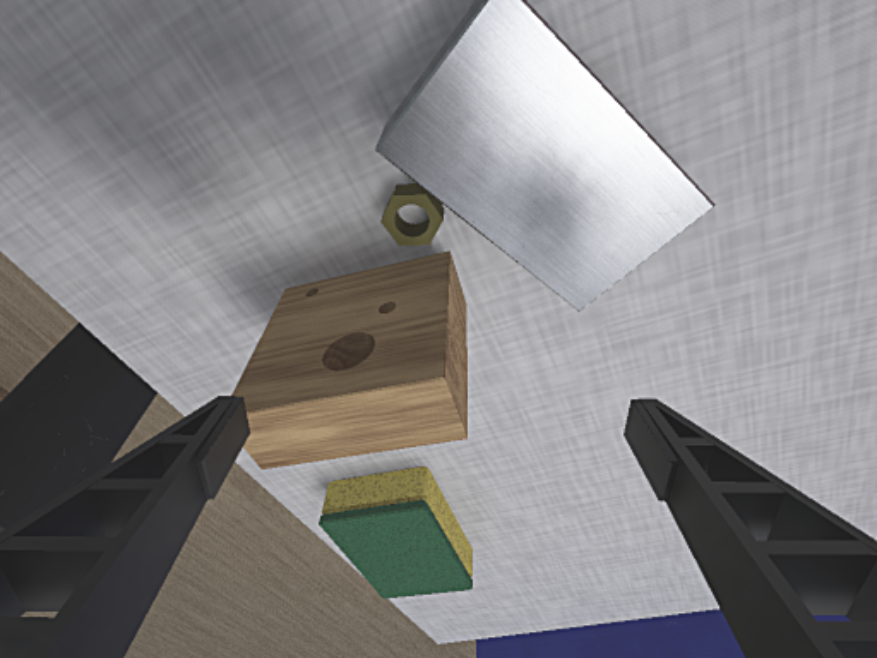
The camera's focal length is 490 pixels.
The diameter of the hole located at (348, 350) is 18mm.
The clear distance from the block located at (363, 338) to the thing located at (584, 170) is 22mm.
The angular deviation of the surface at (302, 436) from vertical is 90°.
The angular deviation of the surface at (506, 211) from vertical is 90°.
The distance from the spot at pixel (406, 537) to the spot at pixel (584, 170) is 215mm.
